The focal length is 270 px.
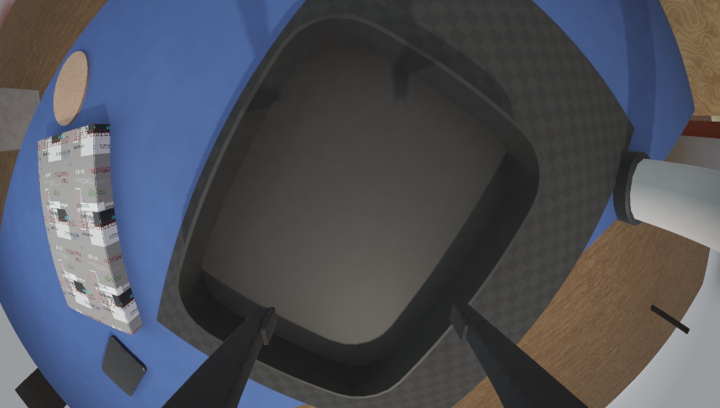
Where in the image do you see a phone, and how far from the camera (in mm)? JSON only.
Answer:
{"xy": [122, 365], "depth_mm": 226}

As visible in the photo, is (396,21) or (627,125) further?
(627,125)

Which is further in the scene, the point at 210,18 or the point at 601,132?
the point at 601,132

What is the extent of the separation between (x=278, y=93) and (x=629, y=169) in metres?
0.359

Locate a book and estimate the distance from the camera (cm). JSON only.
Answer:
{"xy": [86, 226], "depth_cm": 17.1}

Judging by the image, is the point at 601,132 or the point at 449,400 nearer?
the point at 601,132

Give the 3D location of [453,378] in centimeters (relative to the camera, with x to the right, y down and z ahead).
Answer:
(10.5, 19.6, 24.1)

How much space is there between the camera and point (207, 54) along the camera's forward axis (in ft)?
0.560

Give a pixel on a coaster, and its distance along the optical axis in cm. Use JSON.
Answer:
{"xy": [81, 93], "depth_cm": 15.9}

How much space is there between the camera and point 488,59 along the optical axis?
178mm

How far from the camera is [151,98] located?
174mm

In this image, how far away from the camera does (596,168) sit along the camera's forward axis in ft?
0.656

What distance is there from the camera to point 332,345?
22.0cm

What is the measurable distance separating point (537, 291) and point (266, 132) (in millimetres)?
292

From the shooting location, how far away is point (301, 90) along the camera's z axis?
0.177m

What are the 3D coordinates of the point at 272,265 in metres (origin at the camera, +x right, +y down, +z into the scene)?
(-0.071, 0.049, 0.202)

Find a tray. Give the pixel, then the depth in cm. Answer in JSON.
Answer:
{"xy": [356, 207], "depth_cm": 19.5}

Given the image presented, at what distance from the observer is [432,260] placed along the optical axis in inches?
8.12

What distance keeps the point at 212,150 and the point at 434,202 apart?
0.583ft

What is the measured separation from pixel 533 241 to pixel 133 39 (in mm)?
438

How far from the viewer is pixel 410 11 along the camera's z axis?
0.169 metres
